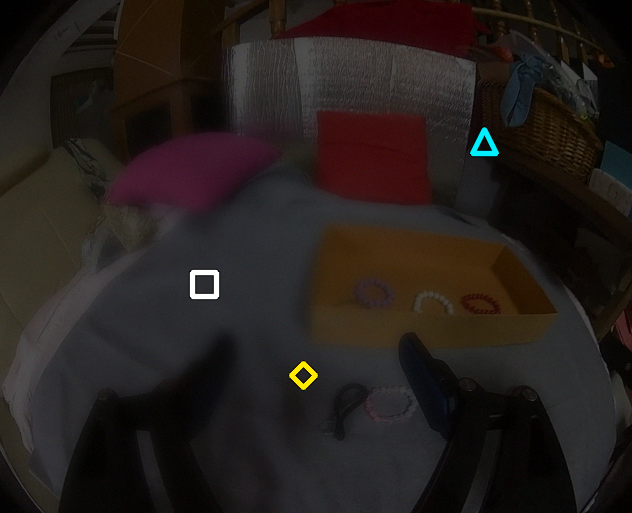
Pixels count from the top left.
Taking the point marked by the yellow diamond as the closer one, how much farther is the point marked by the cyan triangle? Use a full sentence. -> In this image, the point marked by the cyan triangle is behind the point marked by the yellow diamond by roughly 16.5 inches.
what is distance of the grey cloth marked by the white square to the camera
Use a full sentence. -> Relative to the camera, the grey cloth marked by the white square sits at a depth of 14.4 inches.
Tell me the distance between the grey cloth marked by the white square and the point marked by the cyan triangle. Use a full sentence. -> The segment joining the grey cloth marked by the white square and the point marked by the cyan triangle has a length of 40.4 inches.
